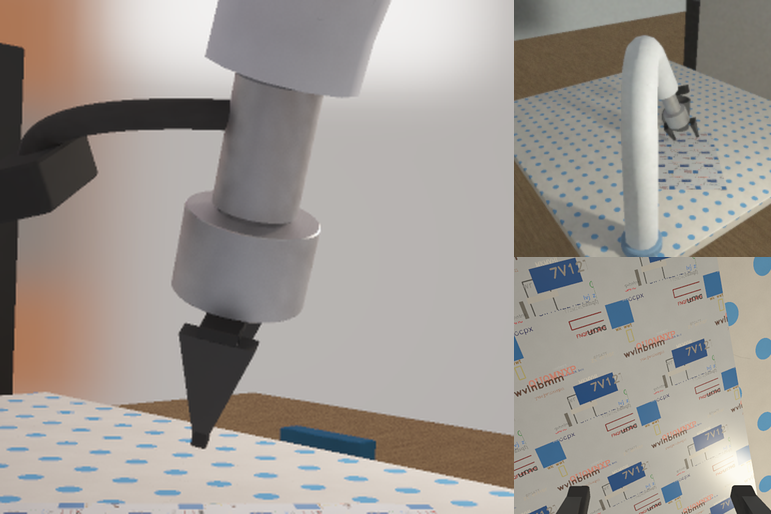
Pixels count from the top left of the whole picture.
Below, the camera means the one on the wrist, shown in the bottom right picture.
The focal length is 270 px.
What do the fingertips have to move, sideways, up/down and forward/back, to reach the sheet of paper? -> 3.3 centimetres left, 1.7 centimetres up, 6.9 centimetres forward.
